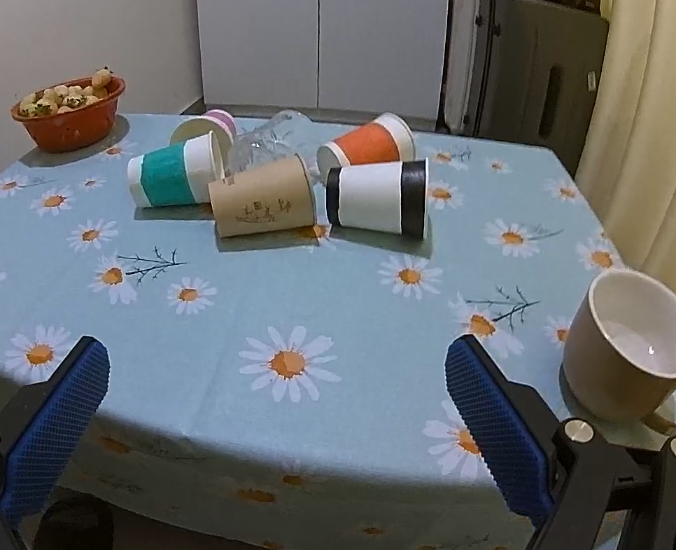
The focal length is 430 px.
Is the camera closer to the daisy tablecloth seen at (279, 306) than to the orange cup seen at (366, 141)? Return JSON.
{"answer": true}
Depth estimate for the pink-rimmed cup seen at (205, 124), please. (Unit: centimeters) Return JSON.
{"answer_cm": 42.7}
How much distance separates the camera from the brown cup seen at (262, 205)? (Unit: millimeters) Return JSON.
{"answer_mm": 357}
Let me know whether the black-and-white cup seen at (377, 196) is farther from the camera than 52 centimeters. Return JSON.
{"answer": false}
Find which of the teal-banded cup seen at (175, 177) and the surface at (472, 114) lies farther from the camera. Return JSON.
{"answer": "surface at (472, 114)"}
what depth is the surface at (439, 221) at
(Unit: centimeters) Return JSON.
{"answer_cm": 42.9}
